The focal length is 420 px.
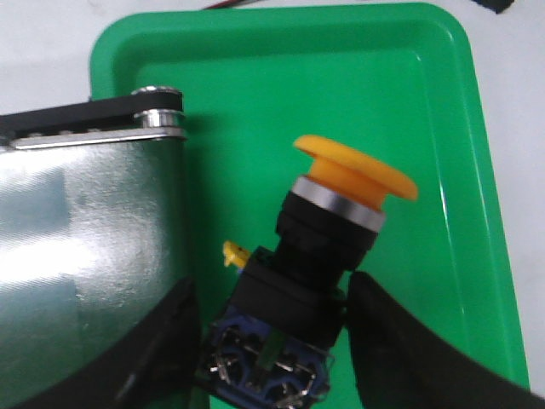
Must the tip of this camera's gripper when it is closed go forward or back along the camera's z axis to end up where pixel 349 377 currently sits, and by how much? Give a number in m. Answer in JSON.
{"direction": "back", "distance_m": 0.048}

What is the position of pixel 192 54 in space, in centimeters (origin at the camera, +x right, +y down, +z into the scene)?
(-5.2, -9.4, 28.3)

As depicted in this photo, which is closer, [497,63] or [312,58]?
[312,58]

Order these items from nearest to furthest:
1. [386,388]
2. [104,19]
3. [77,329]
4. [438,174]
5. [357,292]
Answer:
1. [386,388]
2. [357,292]
3. [77,329]
4. [104,19]
5. [438,174]

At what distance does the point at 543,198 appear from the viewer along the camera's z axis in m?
0.32

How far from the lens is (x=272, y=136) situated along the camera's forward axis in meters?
0.30

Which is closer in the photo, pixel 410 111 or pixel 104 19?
pixel 104 19

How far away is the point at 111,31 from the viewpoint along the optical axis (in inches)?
10.01

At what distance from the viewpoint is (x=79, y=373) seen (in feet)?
0.24

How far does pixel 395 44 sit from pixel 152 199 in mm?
218

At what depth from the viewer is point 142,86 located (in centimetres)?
27.8

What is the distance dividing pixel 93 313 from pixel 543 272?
12.20 inches

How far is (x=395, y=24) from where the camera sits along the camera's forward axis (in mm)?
297

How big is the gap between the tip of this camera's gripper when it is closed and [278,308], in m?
0.008

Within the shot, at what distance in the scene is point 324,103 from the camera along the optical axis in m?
0.31

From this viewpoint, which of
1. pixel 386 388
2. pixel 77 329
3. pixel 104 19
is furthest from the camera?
pixel 104 19

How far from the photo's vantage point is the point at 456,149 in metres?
0.30

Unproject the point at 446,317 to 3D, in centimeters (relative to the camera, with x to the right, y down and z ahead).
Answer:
(12.5, 8.6, 29.8)

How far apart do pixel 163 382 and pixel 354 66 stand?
0.29 meters

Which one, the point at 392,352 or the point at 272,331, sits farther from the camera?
the point at 272,331

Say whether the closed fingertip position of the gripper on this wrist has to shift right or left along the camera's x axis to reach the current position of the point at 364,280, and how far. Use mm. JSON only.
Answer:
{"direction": "right", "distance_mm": 22}

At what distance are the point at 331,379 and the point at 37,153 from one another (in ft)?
0.59

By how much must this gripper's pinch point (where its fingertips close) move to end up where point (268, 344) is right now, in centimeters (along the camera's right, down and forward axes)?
(-0.3, 0.6, -0.9)

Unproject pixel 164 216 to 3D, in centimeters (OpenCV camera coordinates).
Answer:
(-5.3, 1.1, 21.4)

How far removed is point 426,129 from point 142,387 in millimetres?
296

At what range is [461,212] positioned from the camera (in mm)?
299
